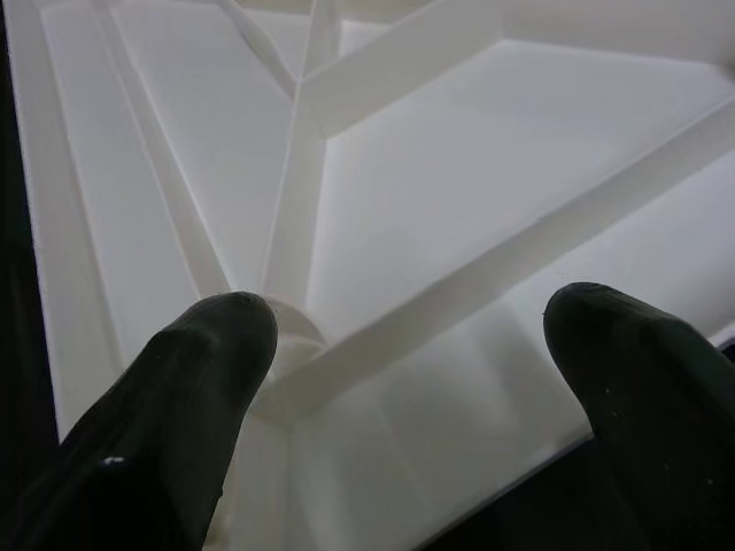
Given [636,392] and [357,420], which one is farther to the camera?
[357,420]

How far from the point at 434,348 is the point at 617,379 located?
0.191 feet

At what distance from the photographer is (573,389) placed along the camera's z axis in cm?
9.6

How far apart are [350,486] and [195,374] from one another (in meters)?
0.068

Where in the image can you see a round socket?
(288, 333)

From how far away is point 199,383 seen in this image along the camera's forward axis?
0.068m

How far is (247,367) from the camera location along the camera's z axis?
0.084 m

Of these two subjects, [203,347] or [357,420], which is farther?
[357,420]

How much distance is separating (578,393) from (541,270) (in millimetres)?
51

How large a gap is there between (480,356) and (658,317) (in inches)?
2.49

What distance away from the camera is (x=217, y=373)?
7.3cm

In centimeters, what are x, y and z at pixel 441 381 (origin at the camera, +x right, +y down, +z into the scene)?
(1.9, 2.9, 12.8)

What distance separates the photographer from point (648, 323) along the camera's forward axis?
6.8cm

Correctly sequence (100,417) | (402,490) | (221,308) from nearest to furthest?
(100,417) → (221,308) → (402,490)

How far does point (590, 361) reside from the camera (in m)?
0.088

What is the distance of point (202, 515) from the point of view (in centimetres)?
7.0

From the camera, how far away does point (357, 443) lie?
124 millimetres

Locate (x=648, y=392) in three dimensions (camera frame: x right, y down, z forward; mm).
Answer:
(42, 18, 70)
